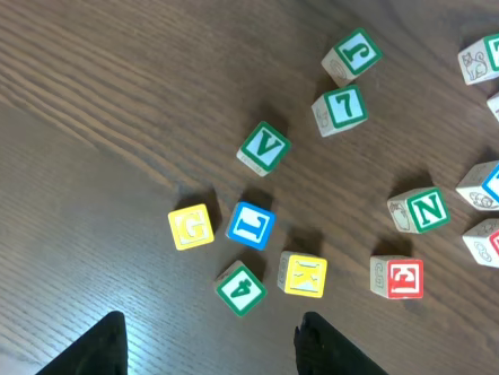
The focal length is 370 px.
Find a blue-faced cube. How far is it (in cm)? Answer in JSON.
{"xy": [253, 219], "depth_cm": 28.5}
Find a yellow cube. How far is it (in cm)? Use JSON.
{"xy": [190, 225], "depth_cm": 28.3}
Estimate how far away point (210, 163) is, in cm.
31.5
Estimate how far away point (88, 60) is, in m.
0.316
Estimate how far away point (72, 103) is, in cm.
31.4
